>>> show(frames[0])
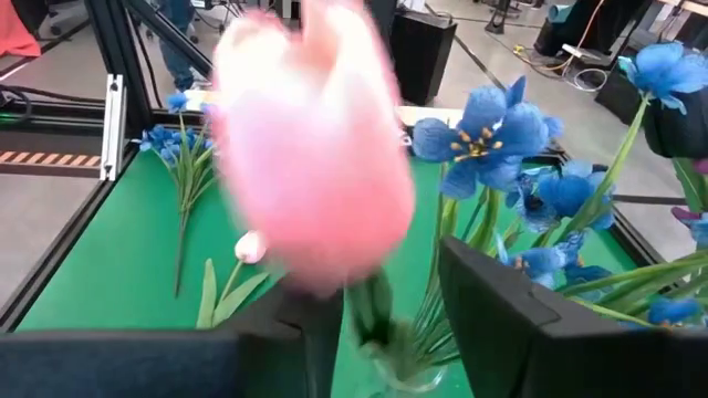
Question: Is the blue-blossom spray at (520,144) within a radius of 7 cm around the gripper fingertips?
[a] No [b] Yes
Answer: b

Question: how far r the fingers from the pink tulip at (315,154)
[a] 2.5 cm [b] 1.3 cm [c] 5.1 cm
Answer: c

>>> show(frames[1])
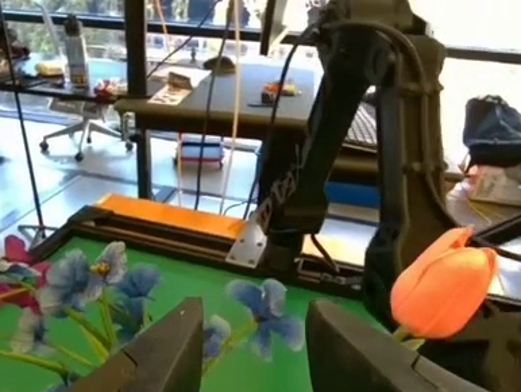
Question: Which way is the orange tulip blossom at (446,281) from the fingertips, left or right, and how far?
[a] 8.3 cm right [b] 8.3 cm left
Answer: a

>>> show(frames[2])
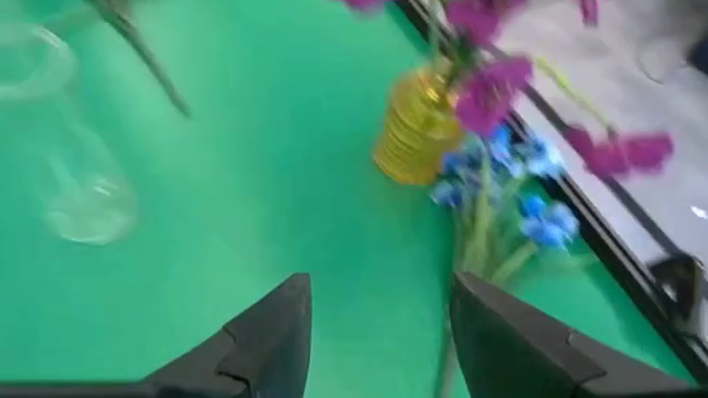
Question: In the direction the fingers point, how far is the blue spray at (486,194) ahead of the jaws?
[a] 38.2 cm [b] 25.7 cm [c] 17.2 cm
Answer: b

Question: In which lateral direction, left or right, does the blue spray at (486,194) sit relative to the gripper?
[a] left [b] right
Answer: b

